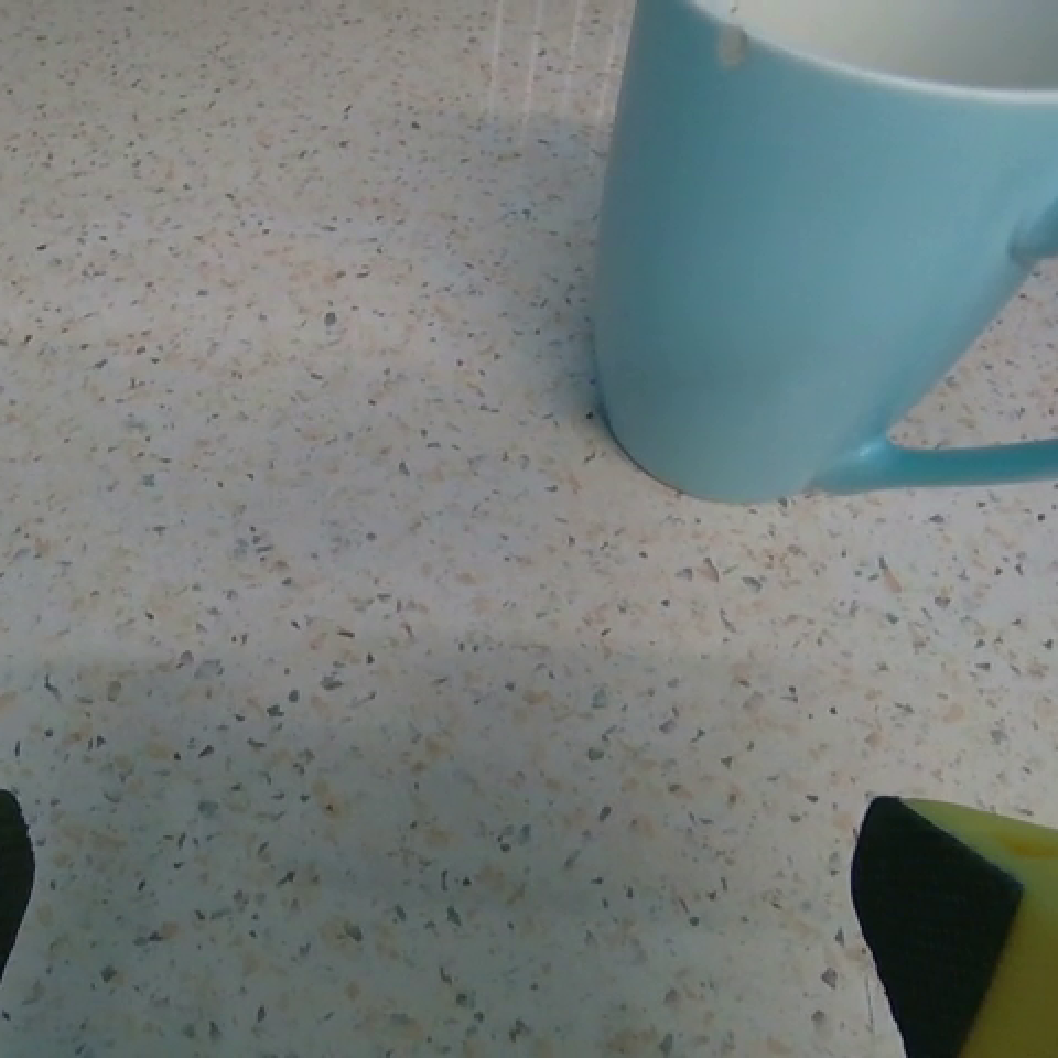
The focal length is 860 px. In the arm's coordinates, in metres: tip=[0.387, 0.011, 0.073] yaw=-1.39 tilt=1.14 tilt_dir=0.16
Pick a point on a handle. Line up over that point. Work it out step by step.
Handle: at (979, 463)
Going straight down, the gripper lands at: (423, 967)
Error right in the image ~ 0.107 m
Error up in the image ~ 0.086 m
Image right, in the arm's axes = (cos(yaw), sin(yaw)) = (cos(-1.39), sin(-1.39)) = (0.180, -0.984)
Image up, in the arm's axes = (-sin(yaw), cos(yaw)) = (0.984, 0.180)
Move = error right * image right + error up * image up = 0.107 * (0.180, -0.984) + 0.086 * (0.984, 0.180) = (0.104, -0.090) m
Target = tip + move = (0.387, 0.011) + (0.104, -0.090) = (0.491, -0.079) m
Distance to move = sqrt(0.104**2 + (-0.090)**2) = 0.138 m
Lined up before moving (within 0.02 m)? 0.138 >= 0.02, so no
